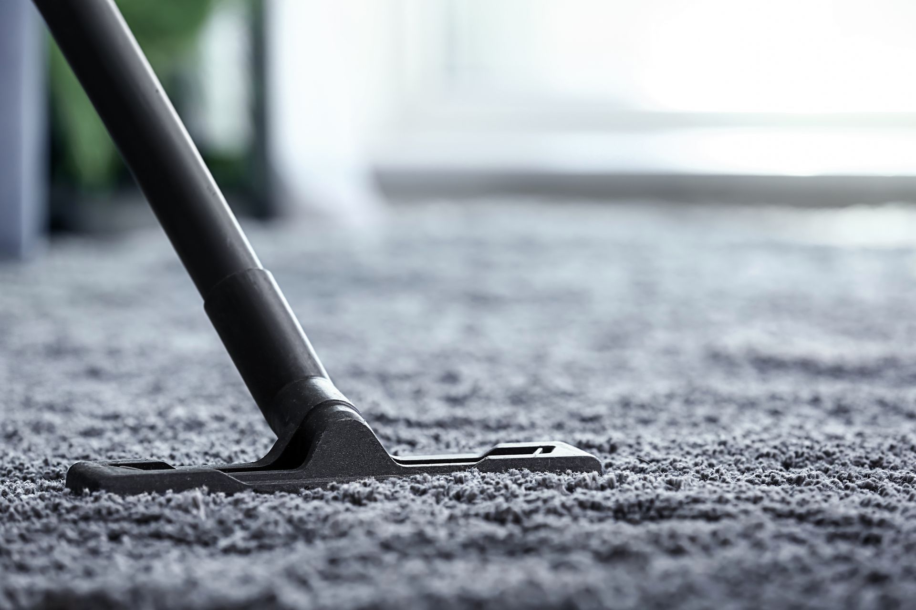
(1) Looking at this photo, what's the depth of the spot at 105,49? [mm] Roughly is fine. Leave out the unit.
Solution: 791
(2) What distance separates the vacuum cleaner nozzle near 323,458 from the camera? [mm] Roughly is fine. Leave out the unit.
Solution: 742
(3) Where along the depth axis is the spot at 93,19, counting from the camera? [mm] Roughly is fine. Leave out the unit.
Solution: 791
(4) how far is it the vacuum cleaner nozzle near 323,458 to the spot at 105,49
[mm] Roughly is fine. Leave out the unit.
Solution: 242
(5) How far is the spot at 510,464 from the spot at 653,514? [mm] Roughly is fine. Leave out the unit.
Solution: 92
